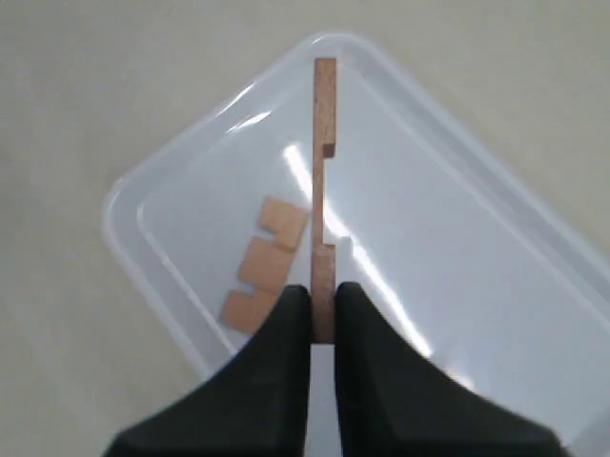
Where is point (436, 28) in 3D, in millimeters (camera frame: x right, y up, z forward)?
(79, 109, 283)

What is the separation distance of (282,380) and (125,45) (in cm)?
28.0

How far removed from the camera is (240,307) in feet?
0.814

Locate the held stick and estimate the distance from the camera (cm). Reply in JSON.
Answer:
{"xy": [325, 100], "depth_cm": 12.4}

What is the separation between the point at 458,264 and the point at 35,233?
0.236 metres

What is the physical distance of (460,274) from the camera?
245mm

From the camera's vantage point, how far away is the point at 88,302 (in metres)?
0.258

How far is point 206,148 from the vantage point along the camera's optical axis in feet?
0.902

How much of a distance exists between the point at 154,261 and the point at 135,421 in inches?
3.21

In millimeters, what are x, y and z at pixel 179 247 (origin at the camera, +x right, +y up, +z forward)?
(-69, -21, 262)

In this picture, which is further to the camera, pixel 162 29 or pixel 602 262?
pixel 162 29

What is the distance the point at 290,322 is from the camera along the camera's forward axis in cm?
9.4

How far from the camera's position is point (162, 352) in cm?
24.8

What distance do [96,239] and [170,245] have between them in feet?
0.139

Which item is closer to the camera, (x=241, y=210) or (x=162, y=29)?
(x=241, y=210)

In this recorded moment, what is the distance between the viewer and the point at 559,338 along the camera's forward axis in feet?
0.769

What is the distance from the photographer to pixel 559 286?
240 millimetres

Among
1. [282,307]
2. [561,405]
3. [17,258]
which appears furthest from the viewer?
[17,258]
